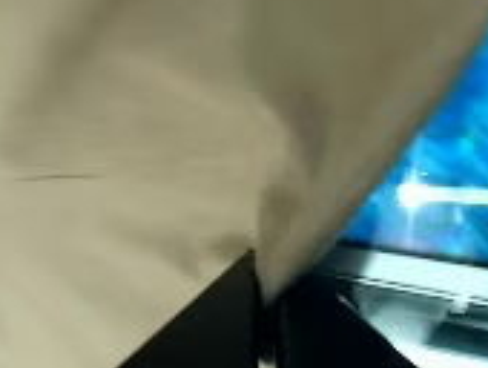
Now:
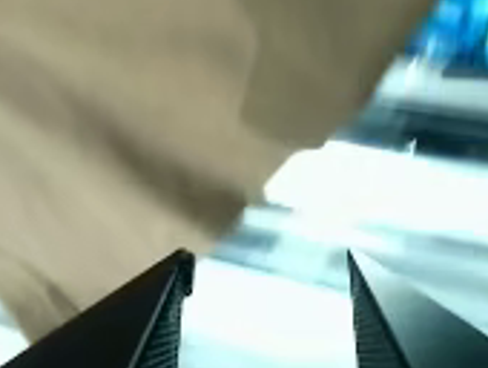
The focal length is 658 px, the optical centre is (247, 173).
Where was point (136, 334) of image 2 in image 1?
on the gripper
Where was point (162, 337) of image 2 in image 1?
on the gripper
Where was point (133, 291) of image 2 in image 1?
on the gripper
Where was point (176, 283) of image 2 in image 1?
on the gripper
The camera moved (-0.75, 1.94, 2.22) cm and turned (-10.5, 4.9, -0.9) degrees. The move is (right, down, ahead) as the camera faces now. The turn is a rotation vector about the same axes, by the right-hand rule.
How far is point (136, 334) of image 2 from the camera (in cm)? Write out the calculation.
In image 1: it moves with the camera, so can't triangulate
Depth by eye ≈ 12.6 cm
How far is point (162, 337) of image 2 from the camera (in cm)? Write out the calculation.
In image 1: it moves with the camera, so can't triangulate
Depth by eye ≈ 13.8 cm
